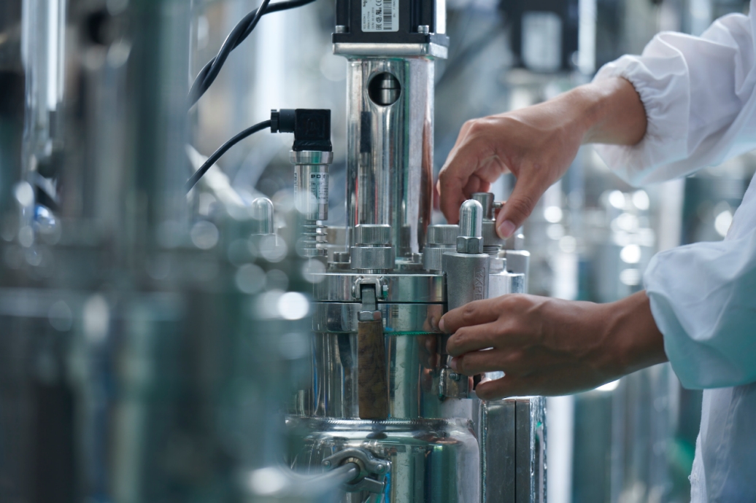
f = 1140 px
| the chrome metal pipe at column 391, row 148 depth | 971 mm |
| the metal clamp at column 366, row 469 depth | 870 mm |
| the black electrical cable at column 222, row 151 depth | 1007 mm |
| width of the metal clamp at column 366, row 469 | 46 mm |
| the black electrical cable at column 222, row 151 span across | 6 mm |
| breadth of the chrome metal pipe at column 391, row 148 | 72 mm |
